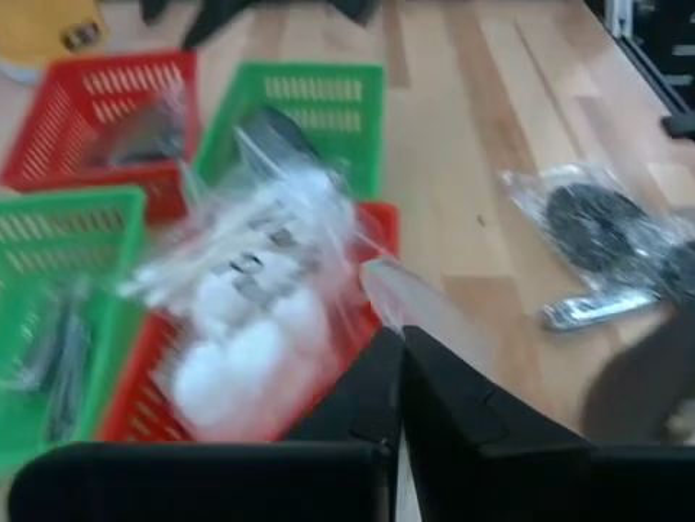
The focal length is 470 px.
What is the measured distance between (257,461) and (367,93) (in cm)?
36.4

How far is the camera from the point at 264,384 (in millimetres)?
194

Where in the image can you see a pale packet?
[424, 311]

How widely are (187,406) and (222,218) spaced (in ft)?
0.302

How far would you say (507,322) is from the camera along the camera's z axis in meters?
0.277

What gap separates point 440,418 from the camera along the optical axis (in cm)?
7.1

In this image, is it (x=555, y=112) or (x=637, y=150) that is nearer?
(x=637, y=150)

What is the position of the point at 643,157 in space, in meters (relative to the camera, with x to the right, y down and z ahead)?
(0.241, -0.084, 0.373)

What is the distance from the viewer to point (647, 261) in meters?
0.279

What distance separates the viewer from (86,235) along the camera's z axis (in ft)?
0.933

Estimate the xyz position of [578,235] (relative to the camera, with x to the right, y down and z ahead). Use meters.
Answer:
(0.152, -0.017, 0.302)

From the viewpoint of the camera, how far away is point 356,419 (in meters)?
0.063

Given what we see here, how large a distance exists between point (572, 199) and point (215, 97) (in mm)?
324

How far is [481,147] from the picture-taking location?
15.19 inches

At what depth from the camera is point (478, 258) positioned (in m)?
0.309

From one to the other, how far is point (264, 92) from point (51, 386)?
252 mm

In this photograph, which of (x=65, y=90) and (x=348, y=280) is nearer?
(x=348, y=280)

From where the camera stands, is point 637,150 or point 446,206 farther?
point 637,150
